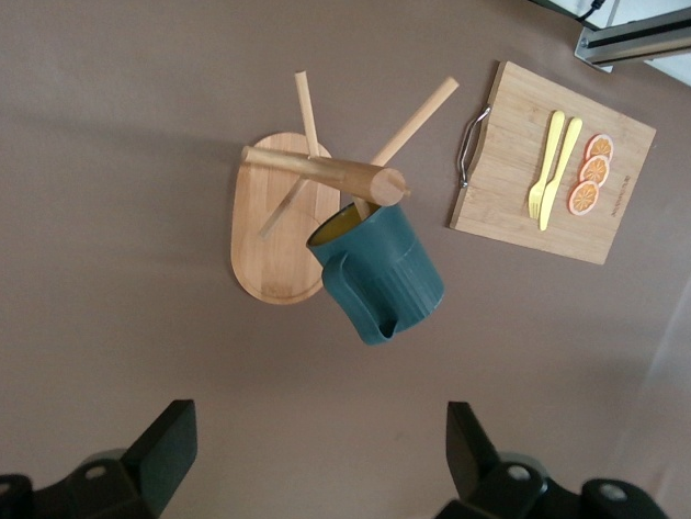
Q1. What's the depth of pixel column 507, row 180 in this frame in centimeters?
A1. 63.1

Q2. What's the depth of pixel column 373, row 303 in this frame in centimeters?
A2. 32.9

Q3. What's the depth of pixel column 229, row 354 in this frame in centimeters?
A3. 57.4

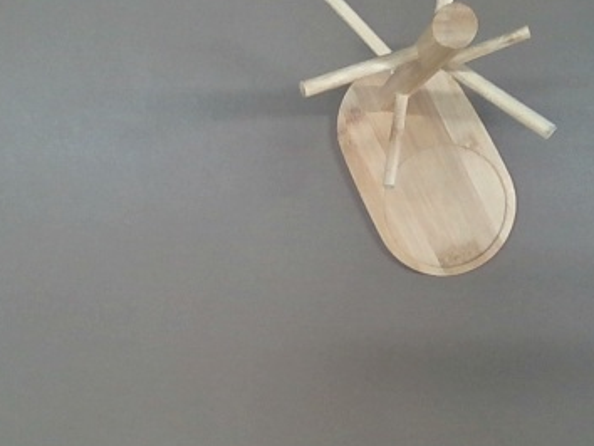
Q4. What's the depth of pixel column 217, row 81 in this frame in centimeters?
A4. 64.6

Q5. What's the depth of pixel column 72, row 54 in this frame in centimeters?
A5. 64.7

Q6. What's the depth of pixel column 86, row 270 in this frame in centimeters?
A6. 65.6

